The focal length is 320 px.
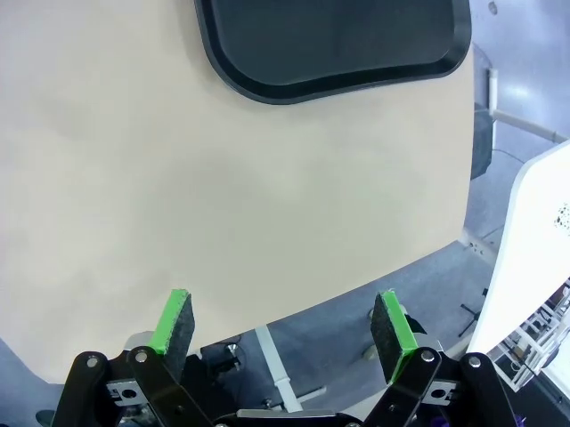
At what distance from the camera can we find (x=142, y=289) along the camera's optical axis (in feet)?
0.931

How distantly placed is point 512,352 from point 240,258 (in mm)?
3582

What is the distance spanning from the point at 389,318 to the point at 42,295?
312 millimetres

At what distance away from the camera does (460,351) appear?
2.778 metres

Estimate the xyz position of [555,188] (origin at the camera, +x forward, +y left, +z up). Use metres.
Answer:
(0.498, -0.559, 0.068)

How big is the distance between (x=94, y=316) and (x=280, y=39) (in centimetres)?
30.8

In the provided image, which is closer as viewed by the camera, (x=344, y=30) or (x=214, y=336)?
(x=344, y=30)

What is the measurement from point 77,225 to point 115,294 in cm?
8.0

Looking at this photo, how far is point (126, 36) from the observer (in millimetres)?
183

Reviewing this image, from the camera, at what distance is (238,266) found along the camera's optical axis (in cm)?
30.8

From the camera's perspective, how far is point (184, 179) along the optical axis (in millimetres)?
251

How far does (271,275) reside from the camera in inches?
12.90

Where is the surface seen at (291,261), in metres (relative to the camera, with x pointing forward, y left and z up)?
(0.328, -0.006, -0.042)

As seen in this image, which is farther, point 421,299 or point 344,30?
point 421,299

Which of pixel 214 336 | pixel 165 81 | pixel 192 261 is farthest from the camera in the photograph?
pixel 214 336

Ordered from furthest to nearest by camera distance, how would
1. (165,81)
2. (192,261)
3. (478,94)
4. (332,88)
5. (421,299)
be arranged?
(421,299) → (478,94) → (192,261) → (332,88) → (165,81)

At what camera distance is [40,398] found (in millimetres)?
1244

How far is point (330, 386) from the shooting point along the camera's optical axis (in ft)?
6.804

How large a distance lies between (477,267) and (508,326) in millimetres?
1566

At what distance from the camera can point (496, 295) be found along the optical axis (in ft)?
1.939

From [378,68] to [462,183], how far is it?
0.202m

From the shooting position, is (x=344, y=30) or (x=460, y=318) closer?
(x=344, y=30)

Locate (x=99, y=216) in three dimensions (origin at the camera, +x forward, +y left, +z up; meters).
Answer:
(0.238, 0.155, 0.004)
